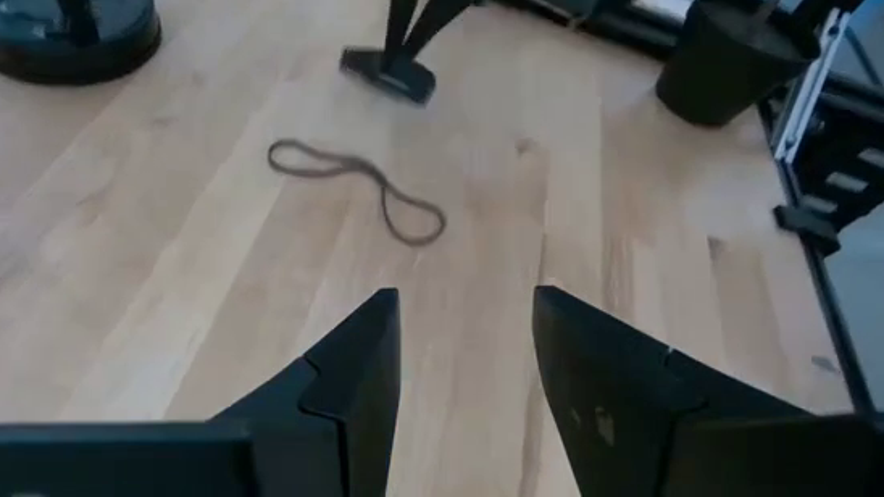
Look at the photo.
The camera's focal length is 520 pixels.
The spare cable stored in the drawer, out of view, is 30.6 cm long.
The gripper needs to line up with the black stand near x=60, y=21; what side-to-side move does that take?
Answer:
left: 26.5 cm
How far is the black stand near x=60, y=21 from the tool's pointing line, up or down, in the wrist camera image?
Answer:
up: 5.7 cm
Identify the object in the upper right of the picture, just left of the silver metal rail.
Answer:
It is a black, cup-shaped object that resembles a small pot or bucket.
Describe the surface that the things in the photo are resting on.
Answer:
They are resting on a light-coloured wooden surface made of planks or strips with visible grain.
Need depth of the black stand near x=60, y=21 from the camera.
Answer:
~37.0 cm
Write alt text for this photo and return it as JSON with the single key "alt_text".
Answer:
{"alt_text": "View between two dark gripper fingers of a twisted dark loop of cord lying on a light wooden surface, with black equipment around the edges."}
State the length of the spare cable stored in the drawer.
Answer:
The spare cable stored in the drawer is 30.6 cm long.
